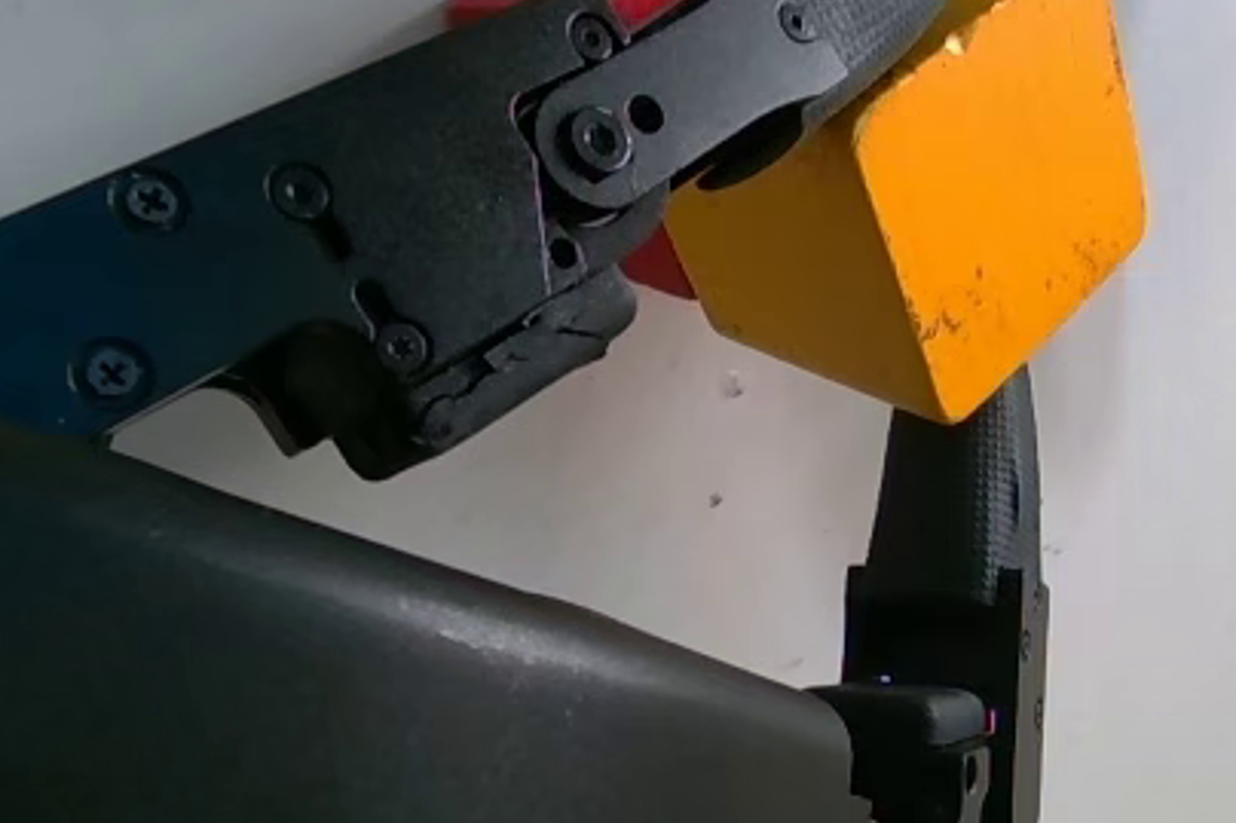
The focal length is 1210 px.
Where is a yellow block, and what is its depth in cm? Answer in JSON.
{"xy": [904, 258], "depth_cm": 12.6}
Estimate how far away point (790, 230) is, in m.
0.136
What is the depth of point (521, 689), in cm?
6.9
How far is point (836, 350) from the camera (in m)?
0.145
